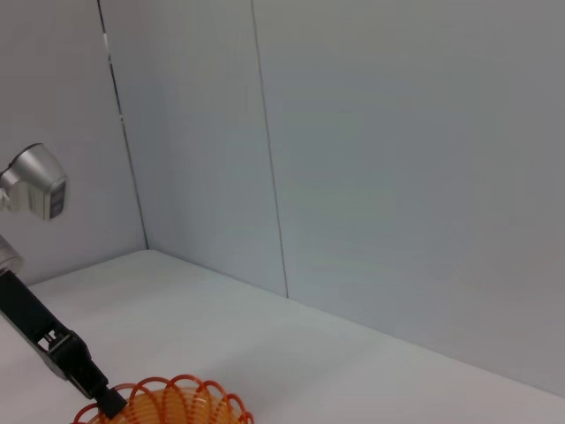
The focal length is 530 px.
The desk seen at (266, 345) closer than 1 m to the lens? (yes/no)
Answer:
Yes
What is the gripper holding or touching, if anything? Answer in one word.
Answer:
Basket
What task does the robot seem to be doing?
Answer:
It seems to be grasping or moving a basket by its rim.
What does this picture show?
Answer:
A black and silver robotic gripper reaches in from the left to an orange basket with a looped rim on a white surface, with plain pale panels behind.
